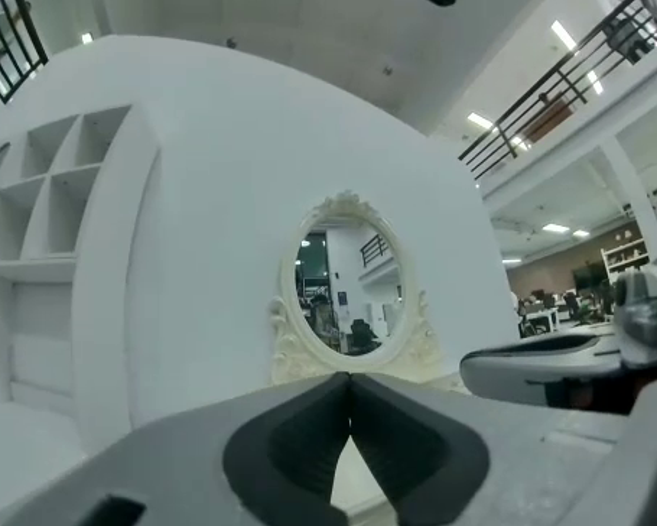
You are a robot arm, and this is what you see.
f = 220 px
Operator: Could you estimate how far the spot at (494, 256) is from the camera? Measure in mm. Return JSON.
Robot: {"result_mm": 1145}
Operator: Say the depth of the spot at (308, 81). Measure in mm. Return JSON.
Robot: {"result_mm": 1167}
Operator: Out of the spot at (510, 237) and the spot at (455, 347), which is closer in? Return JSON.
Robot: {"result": "spot at (455, 347)"}
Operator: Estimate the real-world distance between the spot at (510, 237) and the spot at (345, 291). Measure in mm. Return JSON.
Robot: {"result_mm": 4907}
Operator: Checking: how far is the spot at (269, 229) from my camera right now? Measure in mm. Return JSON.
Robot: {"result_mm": 820}
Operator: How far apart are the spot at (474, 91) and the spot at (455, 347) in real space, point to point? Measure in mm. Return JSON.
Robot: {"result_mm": 5076}
